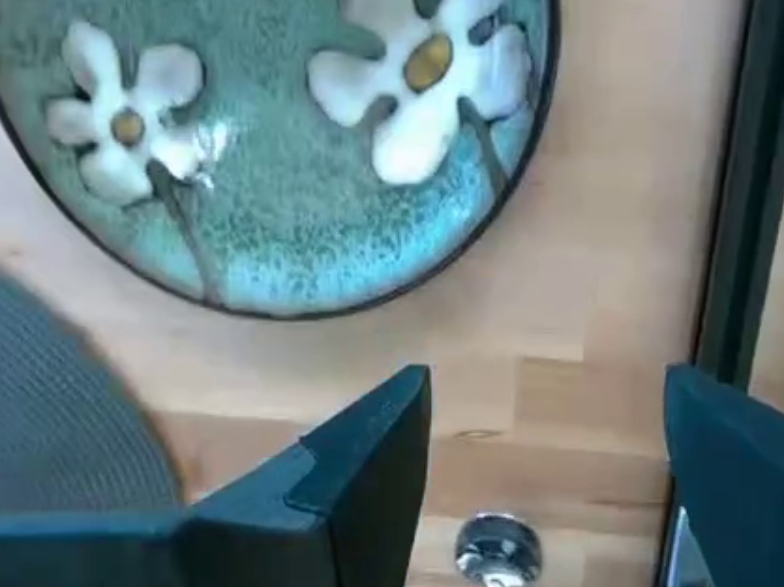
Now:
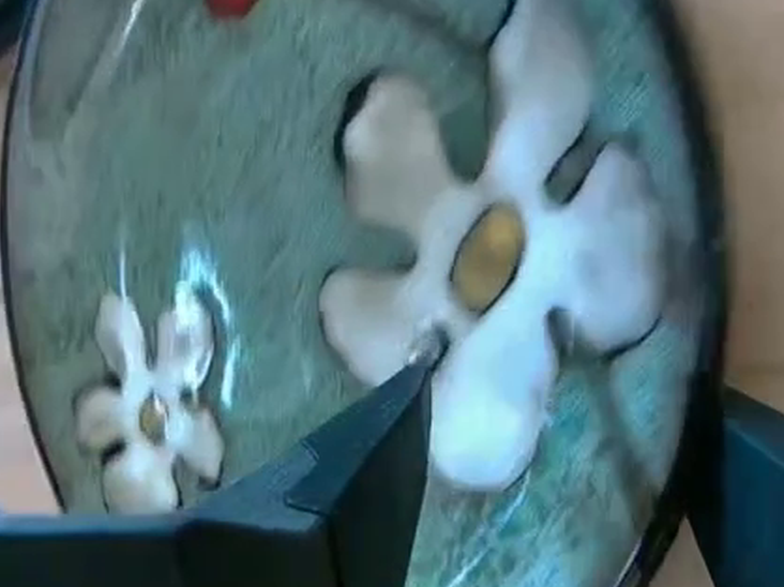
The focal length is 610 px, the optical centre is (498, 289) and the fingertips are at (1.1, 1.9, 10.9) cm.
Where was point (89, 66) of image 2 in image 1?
out of view
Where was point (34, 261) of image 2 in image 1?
out of view
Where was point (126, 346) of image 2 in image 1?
[97, 68]
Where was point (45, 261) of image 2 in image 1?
out of view
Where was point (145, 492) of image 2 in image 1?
[122, 181]
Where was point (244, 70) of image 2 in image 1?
out of view
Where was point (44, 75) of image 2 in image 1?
out of view
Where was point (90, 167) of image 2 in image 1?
out of view
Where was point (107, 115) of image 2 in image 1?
out of view
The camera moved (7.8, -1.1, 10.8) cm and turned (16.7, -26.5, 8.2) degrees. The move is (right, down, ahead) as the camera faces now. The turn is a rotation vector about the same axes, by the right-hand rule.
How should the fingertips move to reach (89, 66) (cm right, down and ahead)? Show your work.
Match in image 1: out of view, so can't triangulate
Depth by eye ≈ 16.6 cm
Right of the camera ≈ -11.3 cm
Down from the camera ≈ -6.1 cm
From the fingertips = (right, down, depth) − fingertips = (-11.3, -6.1, 16.6) − (1.1, 1.9, 10.9) = (-12.4, -8.0, 5.7) cm
Between the fingers? no
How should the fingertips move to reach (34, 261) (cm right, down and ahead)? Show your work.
Match in image 1: out of view, so can't triangulate
Depth by eye ≈ 18.0 cm
Right of the camera ≈ -13.9 cm
Down from the camera ≈ -0.8 cm
From the fingertips = (right, down, depth) − fingertips = (-13.9, -0.8, 18.0) − (1.1, 1.9, 10.9) = (-15.0, -2.7, 7.1) cm
Between the fingers? no
